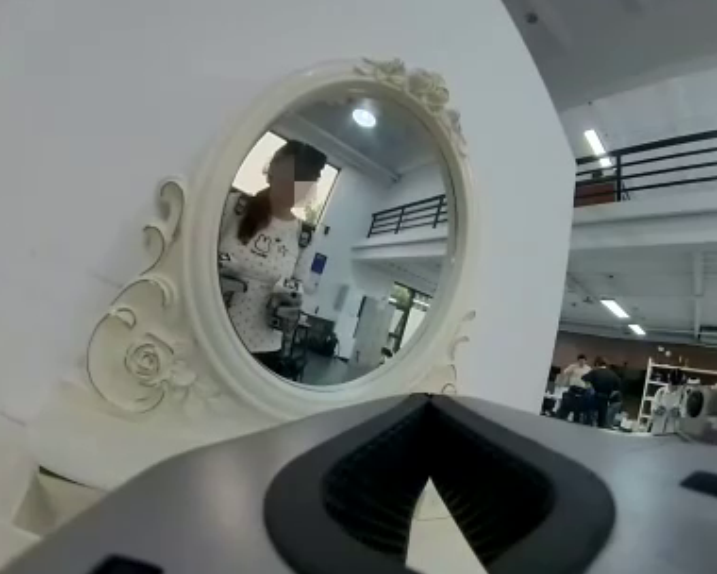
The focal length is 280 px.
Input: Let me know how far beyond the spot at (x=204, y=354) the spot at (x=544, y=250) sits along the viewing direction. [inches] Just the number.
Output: 17.1
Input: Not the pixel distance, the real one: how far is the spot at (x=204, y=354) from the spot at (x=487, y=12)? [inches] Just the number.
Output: 48.7
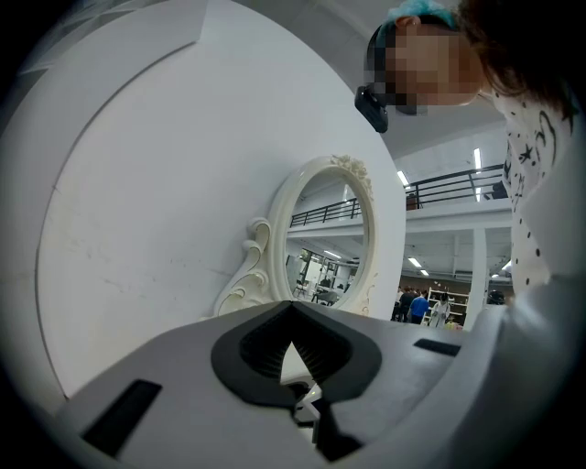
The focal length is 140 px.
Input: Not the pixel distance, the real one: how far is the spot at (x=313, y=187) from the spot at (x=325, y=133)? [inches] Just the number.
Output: 12.0
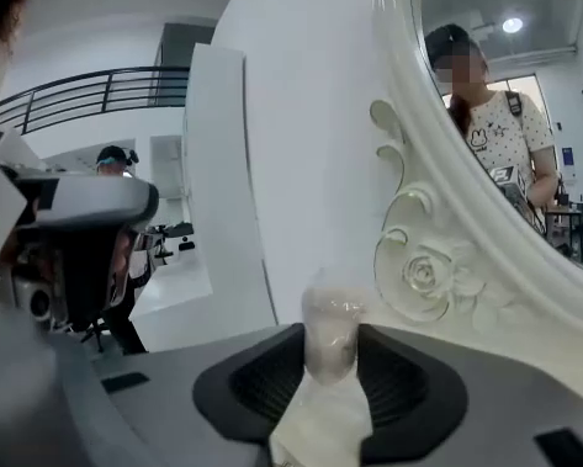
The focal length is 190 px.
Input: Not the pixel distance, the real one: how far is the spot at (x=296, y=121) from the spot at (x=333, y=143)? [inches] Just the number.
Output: 6.5
